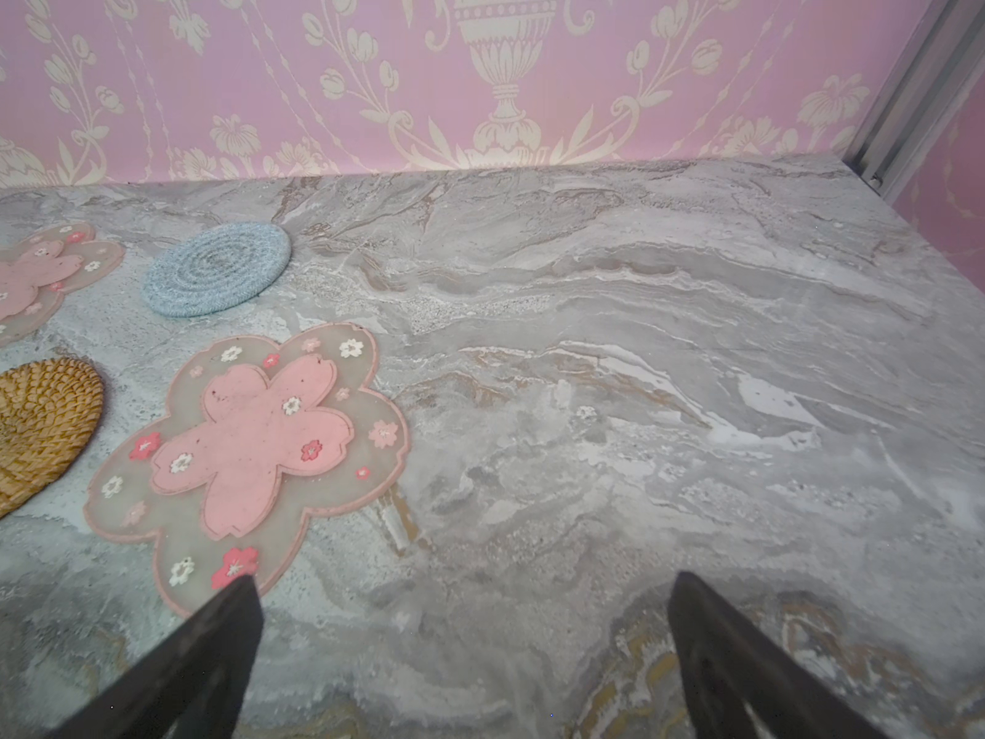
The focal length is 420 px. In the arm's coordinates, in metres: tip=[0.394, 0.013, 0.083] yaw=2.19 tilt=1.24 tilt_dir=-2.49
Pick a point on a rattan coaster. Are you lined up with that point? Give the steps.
Rattan coaster: pixel (8, 435)
Where the gripper would land if lowered straight down: (474, 666)
Gap right in the picture ≈ -0.249 m
Gap up in the picture ≈ 0.102 m
Picture right, in the arm's axes = (cos(yaw), sin(yaw)) = (cos(2.19), sin(2.19)) = (-0.580, 0.814)
Picture up, in the arm's axes = (-sin(yaw), cos(yaw)) = (-0.814, -0.580)
Move = gap right × picture right + gap up × picture up = -0.249 × (-0.580, 0.814) + 0.102 × (-0.814, -0.580) = (0.061, -0.262) m
Target = tip + move = (0.394, 0.013) + (0.061, -0.262) = (0.455, -0.249) m
Distance to move = √(0.061² + (-0.262)²) = 0.269 m
Lined up (within 0.02 m)? 0.269 ≥ 0.02, so no
